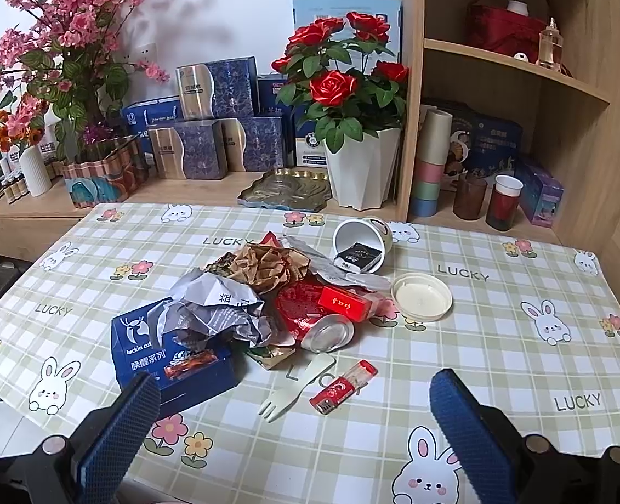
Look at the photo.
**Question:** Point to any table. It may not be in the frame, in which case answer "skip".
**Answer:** (542,368)

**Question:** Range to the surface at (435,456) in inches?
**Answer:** 11.1

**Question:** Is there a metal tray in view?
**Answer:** yes

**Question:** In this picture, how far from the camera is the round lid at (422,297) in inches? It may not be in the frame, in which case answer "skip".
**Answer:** 18.7

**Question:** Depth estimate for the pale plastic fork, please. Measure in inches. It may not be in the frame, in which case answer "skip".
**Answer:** 14.0

